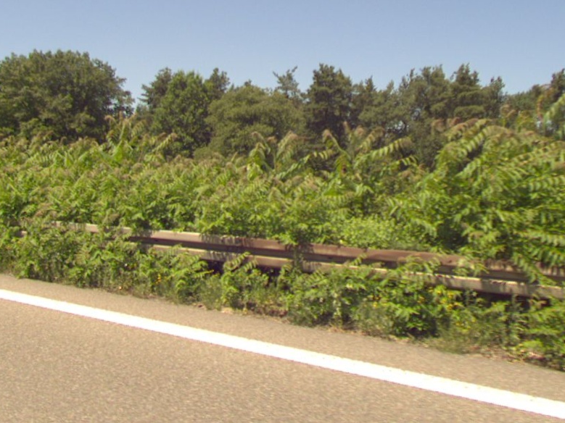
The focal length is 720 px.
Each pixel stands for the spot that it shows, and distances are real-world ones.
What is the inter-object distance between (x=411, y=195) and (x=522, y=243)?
1997 millimetres

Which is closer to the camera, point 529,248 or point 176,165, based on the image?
point 529,248

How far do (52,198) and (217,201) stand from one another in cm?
293

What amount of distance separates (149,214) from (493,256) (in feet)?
15.6

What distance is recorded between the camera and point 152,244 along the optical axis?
9095 millimetres

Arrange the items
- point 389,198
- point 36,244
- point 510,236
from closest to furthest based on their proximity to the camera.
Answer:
1. point 510,236
2. point 389,198
3. point 36,244

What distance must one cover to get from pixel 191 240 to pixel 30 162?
473cm

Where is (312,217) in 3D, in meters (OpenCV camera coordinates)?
(0.31, 0.06, 7.92)

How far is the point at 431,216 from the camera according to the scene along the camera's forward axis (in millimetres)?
7609

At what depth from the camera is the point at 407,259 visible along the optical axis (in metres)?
6.60

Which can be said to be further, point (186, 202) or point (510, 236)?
point (186, 202)

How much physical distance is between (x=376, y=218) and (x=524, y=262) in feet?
6.57

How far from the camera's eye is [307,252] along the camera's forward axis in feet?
24.8

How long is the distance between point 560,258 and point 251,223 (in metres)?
3.49

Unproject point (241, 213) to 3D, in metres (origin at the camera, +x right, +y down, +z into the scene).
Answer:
(-0.49, 0.02, 8.44)

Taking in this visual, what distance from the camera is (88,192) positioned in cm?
1017

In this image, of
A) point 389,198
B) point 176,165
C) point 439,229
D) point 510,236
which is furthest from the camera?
point 176,165

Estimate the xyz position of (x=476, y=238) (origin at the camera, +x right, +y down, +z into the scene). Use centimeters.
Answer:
(187, 25, 722)

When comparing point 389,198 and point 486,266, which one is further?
point 389,198

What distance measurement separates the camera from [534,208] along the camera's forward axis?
6.95 metres

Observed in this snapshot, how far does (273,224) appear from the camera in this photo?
7970 mm

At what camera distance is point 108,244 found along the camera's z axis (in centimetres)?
951

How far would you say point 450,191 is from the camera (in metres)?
7.61
